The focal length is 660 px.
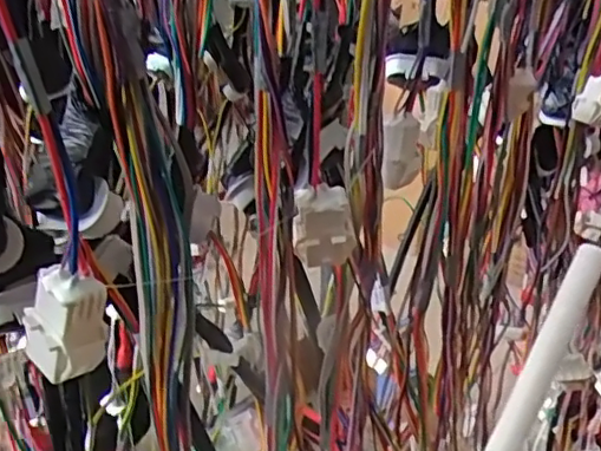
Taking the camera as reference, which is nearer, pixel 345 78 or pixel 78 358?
pixel 78 358

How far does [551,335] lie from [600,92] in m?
0.279

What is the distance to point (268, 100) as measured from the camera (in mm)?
234

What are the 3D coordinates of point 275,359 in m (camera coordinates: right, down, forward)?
(-0.011, 0.057, 0.279)

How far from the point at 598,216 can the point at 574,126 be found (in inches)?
10.20

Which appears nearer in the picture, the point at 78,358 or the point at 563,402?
the point at 78,358

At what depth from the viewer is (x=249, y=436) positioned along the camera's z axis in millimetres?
945

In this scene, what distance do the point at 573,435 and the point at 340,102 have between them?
0.646 m

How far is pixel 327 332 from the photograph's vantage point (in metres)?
0.414

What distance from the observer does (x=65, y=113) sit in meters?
0.280

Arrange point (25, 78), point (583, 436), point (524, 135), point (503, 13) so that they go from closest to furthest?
point (25, 78)
point (503, 13)
point (524, 135)
point (583, 436)

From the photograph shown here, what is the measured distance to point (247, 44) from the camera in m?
0.791

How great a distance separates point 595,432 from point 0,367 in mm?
756

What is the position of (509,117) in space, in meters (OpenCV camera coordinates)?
(0.128, -0.066, 0.410)

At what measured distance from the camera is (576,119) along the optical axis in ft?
1.609

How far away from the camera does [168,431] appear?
0.791 ft

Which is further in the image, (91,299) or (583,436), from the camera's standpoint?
(583,436)

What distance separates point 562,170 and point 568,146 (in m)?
0.020

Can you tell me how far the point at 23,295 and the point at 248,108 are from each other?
0.556 metres

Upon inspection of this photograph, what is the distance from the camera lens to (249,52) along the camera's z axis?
80.0 centimetres

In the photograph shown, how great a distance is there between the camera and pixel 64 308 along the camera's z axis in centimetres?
18.9

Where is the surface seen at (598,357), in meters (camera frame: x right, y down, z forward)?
(0.352, 0.156, 0.796)

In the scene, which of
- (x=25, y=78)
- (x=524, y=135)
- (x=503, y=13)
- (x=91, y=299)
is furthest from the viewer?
(x=524, y=135)
